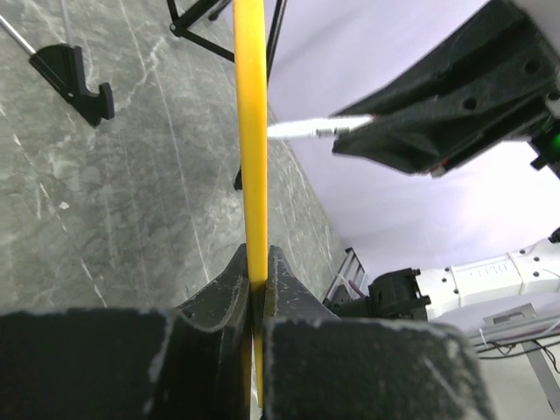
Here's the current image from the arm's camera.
Find how much deeper point [192, 56] is than point [528, 253] in this image.
Answer: 84 millimetres
Find how much deeper point [402, 256] is than point [105, 179] in this image.
Answer: 498 millimetres
Find how much deeper point [207, 126] is than point [258, 247] in this image.
Answer: 405 millimetres
Camera-to-point [240, 264] range?
Answer: 114 millimetres
